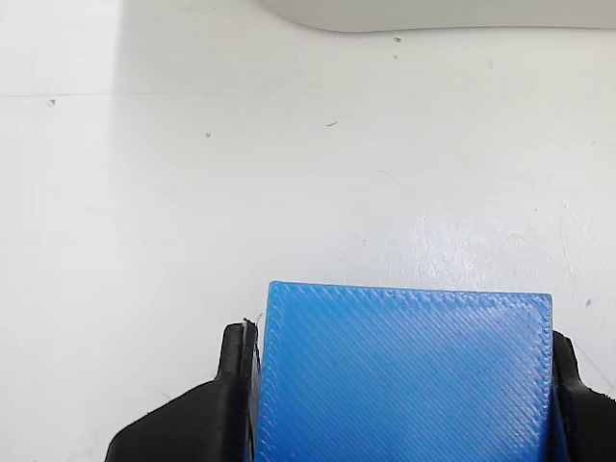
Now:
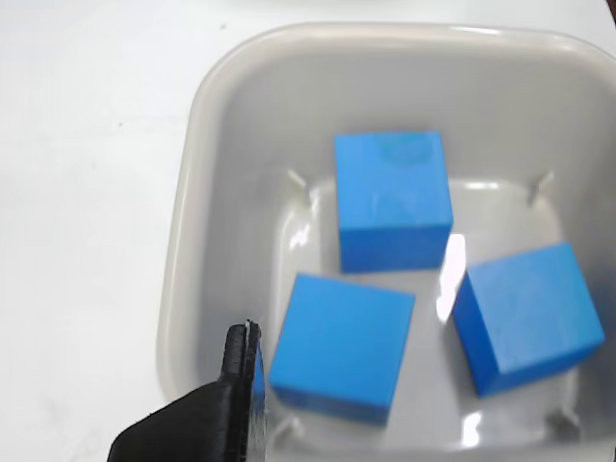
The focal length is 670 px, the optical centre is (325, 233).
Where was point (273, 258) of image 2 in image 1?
out of view
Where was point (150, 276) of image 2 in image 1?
out of view
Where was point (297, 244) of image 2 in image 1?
out of view
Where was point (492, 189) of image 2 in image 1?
out of view
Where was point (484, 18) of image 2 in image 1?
out of view
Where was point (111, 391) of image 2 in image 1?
[40, 20]
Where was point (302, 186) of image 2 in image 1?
out of view
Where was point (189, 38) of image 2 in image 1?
out of view
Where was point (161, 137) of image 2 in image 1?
out of view
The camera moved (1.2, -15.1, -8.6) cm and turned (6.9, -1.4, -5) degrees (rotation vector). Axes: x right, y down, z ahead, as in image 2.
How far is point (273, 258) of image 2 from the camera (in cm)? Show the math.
Same point in image 1: out of view, so can't triangulate
Depth ≈ 34.4 cm
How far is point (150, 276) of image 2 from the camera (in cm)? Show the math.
Same point in image 1: out of view, so can't triangulate
Depth ≈ 35.6 cm
